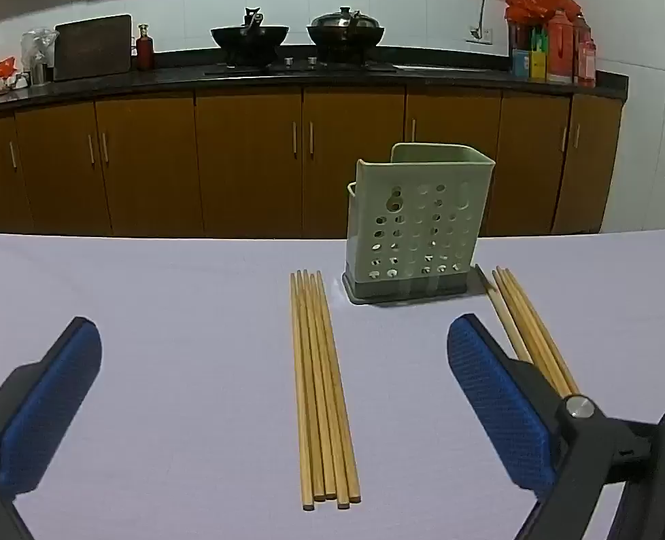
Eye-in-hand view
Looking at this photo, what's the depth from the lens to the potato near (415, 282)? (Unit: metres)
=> I can't find the potato in this picture.
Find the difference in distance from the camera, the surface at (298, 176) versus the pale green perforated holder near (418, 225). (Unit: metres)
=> 1.15 m
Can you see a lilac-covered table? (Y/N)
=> Y
